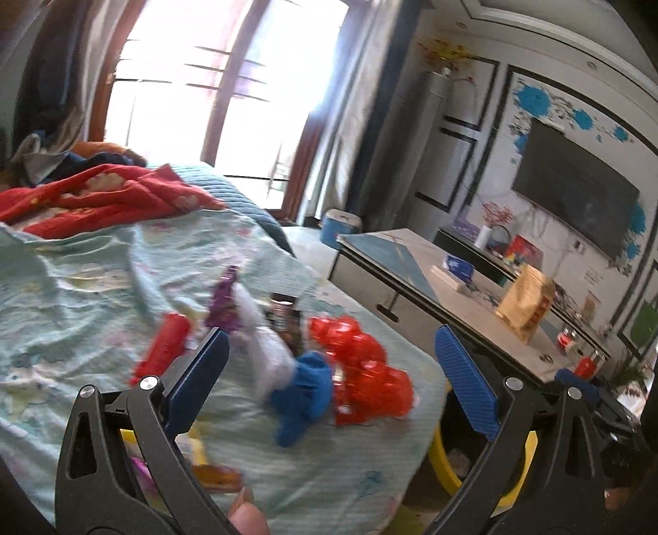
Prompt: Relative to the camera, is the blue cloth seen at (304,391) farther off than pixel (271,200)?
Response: No

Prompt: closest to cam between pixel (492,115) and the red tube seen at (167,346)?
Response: The red tube seen at (167,346) is nearer.

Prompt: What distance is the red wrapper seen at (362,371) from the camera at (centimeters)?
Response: The red wrapper seen at (362,371) sits about 21.8 cm away.

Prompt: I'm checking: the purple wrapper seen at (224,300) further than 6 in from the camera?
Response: Yes

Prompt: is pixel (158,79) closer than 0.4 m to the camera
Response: No

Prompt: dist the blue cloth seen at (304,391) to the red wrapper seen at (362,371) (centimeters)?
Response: About 5.9 cm.

